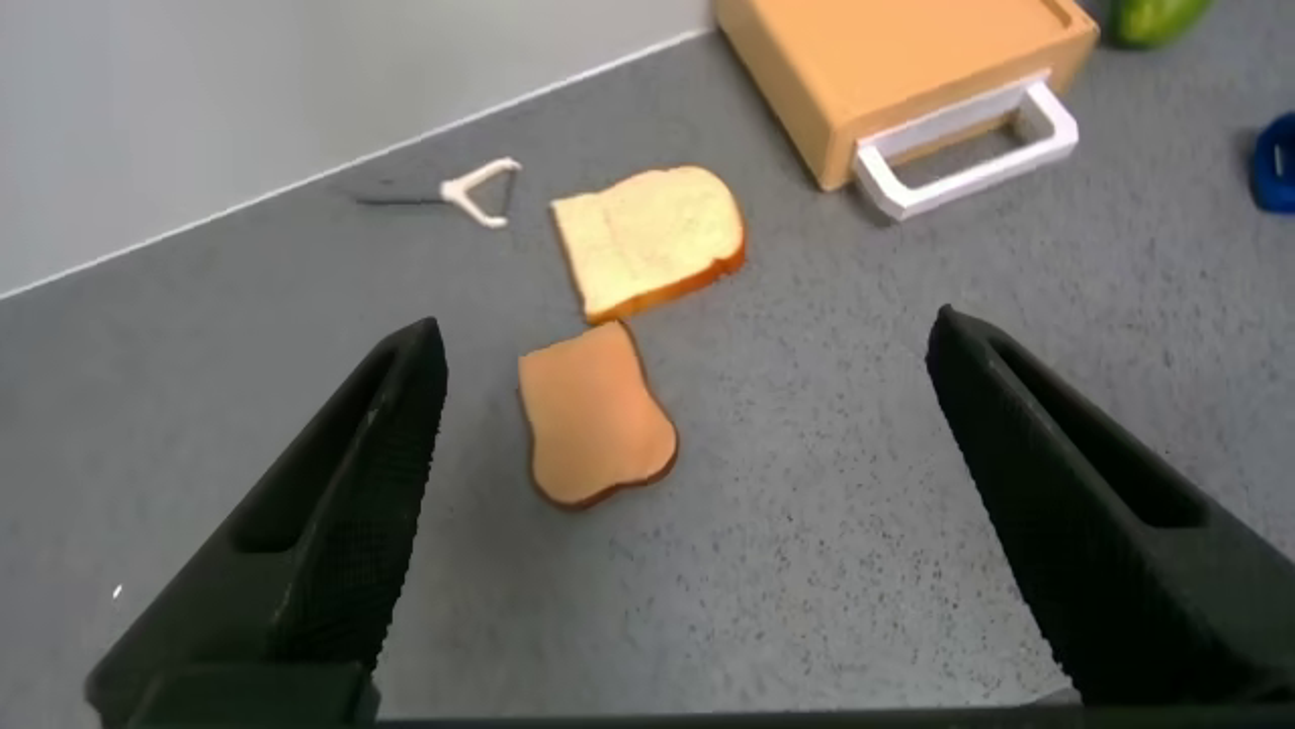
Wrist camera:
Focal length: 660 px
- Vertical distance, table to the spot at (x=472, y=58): 52 millimeters.
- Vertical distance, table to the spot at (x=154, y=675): 367 millimeters.
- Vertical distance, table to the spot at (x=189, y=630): 365 millimeters.
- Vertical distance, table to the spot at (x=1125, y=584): 347 millimeters.
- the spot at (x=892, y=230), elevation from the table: 0 millimeters.
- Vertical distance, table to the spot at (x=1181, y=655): 352 millimeters.
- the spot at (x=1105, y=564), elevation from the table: 346 millimeters.
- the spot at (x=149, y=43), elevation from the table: 150 millimeters.
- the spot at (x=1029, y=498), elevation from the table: 335 millimeters.
